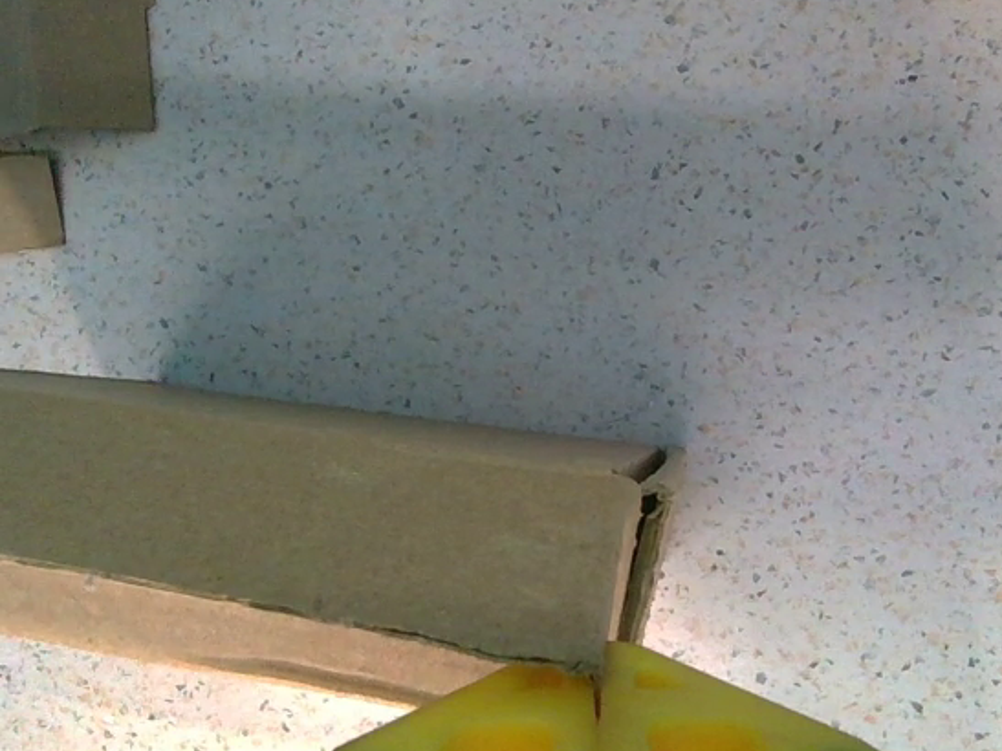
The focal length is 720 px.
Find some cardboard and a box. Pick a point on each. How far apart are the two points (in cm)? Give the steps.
Cardboard: at (30, 215), depth ≈ 28.0 cm
Box: at (76, 41), depth ≈ 26.7 cm
Difference in the image plane ≈ 6.8 cm
Depth difference = 28.0 - 26.7 = 1.3 cm
Distance = √(difference in the image plane² + depth difference²) = √(6.8² + 1.3²) = 6.9 cm
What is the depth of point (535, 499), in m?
0.113
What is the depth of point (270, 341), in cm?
26.8
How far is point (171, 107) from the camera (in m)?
0.274
